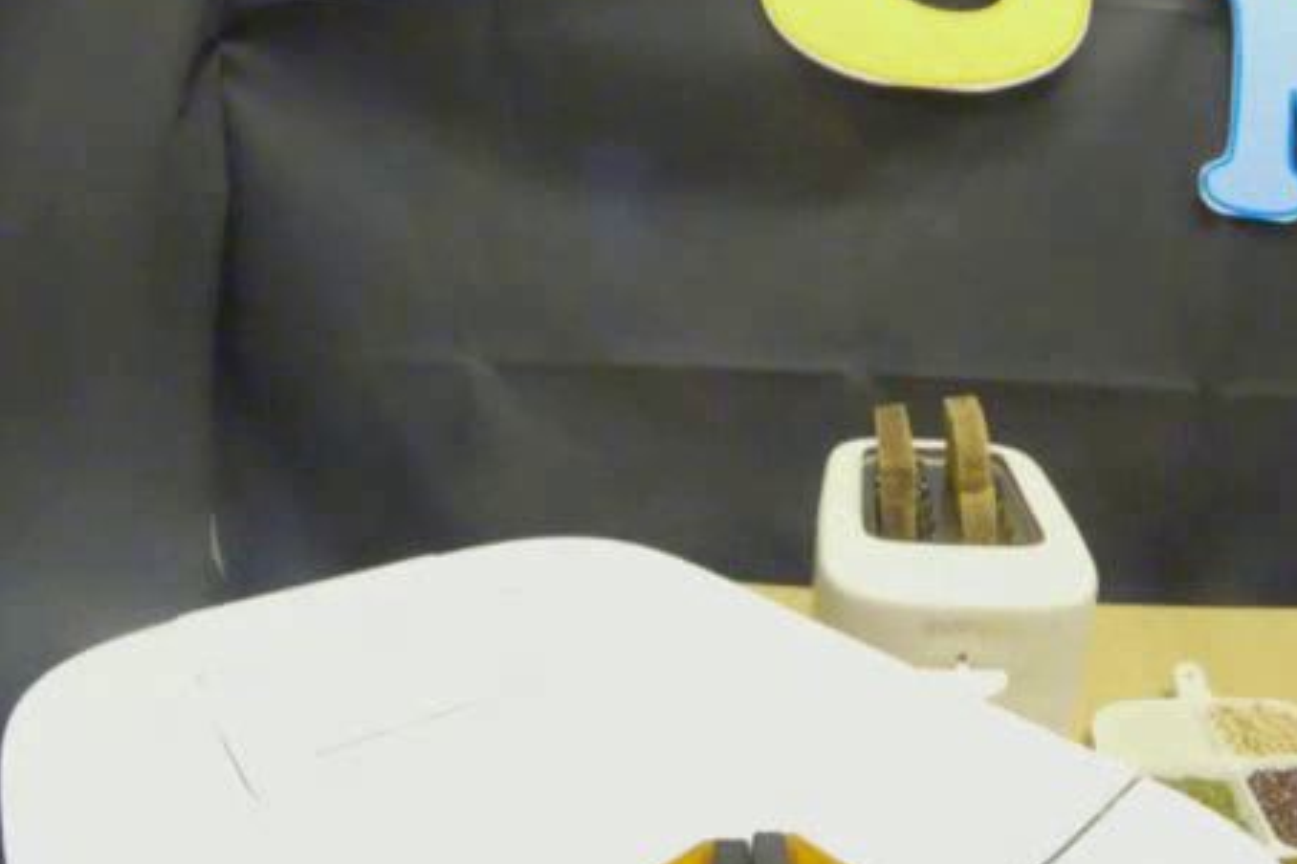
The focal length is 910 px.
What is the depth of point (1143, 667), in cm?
61.4
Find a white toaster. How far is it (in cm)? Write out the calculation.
Position in the image: (965, 607)
Edges: (814, 565), (1093, 598)
Apparent size = √((1093 - 814)² + (598 - 565)²) = 281 px
True size ≈ 13.4 cm
Depth = focal length · true size / apparent size = 910 · 13.4 / 281 = 43.4 cm
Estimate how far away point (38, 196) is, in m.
0.592
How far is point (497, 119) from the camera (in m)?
0.745
